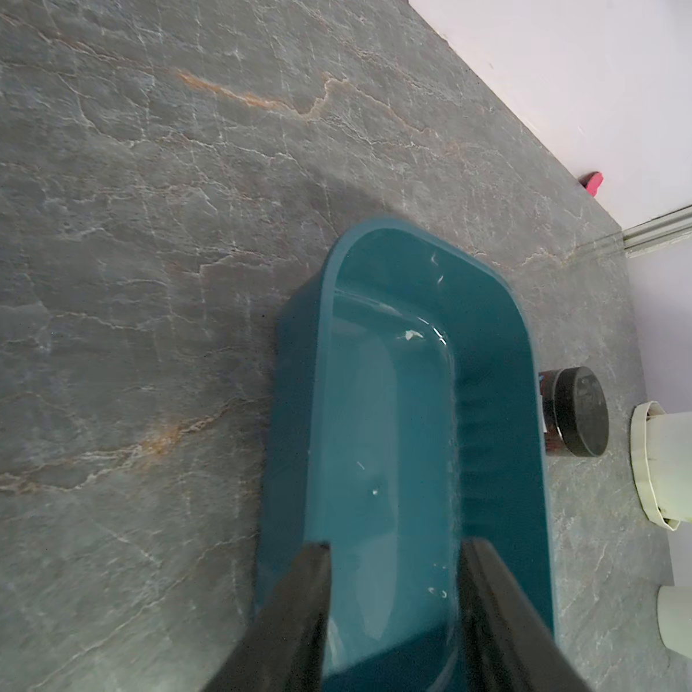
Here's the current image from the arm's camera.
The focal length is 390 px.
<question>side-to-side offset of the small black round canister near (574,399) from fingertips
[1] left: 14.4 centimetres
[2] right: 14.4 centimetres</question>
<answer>2</answer>
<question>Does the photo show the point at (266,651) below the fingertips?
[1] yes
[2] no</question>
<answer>1</answer>
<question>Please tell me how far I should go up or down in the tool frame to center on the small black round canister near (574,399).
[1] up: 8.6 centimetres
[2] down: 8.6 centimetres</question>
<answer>2</answer>
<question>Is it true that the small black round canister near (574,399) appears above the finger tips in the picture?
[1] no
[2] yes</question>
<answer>2</answer>
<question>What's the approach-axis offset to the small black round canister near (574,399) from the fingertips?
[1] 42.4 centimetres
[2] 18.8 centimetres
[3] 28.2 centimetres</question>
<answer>2</answer>
